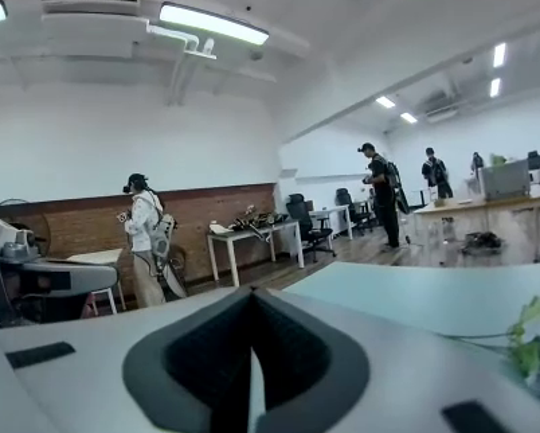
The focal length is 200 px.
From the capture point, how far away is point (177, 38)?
4.509 ft

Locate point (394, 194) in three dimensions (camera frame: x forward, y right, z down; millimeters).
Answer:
(2994, 1982, -313)

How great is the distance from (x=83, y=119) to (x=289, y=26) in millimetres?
3083

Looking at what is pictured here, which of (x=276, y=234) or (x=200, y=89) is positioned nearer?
(x=200, y=89)

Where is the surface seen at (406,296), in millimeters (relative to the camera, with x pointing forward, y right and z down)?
(463, 346, 209)

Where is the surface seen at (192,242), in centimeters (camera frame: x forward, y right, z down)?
(287.4, -112.8, 40.2)

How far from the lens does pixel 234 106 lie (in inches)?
127.17

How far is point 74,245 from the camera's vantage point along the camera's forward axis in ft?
6.302

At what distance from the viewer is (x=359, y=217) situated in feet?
15.862

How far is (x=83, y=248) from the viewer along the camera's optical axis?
78.40 inches

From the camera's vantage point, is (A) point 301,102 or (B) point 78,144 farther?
(A) point 301,102

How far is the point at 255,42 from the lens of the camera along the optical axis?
1.786 metres

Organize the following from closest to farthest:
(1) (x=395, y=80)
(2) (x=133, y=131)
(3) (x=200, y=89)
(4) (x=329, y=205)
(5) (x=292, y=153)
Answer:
(1) (x=395, y=80) → (2) (x=133, y=131) → (3) (x=200, y=89) → (5) (x=292, y=153) → (4) (x=329, y=205)

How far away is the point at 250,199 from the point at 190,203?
105.6cm

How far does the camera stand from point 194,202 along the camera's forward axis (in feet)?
9.529

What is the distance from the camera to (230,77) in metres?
2.821

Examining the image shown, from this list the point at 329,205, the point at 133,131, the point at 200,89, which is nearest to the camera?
the point at 133,131

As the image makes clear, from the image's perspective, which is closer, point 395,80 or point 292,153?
point 395,80

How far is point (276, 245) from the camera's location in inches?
147.66

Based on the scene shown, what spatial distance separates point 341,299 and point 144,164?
9.155 ft

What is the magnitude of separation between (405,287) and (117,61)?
3604mm

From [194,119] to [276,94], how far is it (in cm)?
162.1

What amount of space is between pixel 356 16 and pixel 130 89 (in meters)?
3.347
